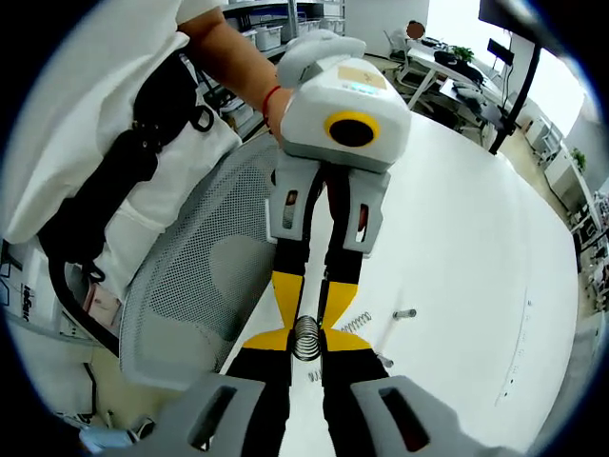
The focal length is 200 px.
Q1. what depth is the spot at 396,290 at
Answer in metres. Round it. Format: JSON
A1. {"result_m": 0.30}

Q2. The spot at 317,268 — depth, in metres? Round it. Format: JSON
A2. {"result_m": 0.32}

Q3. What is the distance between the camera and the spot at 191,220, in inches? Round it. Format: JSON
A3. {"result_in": 10}

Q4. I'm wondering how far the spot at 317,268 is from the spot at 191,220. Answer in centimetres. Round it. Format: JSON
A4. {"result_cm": 21}

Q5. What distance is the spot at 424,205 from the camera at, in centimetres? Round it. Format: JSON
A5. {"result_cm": 36}

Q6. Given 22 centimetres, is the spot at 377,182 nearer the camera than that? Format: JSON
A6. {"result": true}

